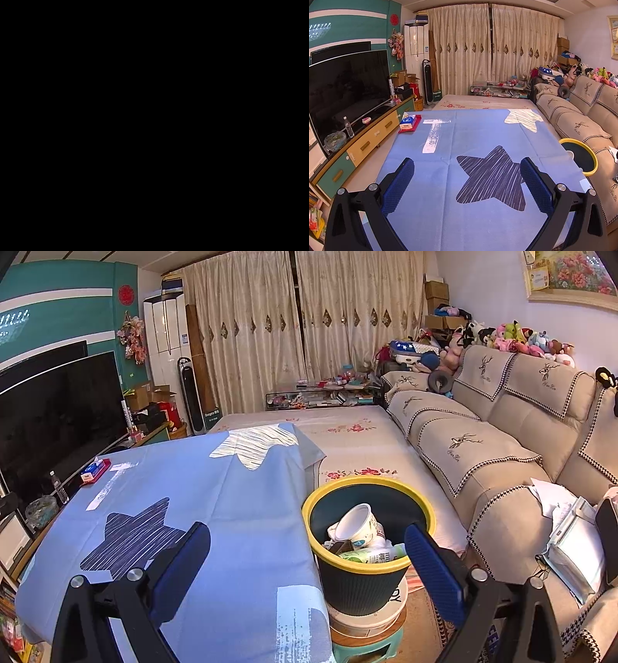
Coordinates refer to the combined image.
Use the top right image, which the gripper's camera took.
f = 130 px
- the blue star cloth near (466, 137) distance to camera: 41.0 centimeters.
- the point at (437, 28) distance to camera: 229.5 centimeters.
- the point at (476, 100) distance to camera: 233.1 centimeters.
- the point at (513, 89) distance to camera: 245.7 centimeters.
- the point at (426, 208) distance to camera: 20.8 centimeters.
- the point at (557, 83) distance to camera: 179.4 centimeters.
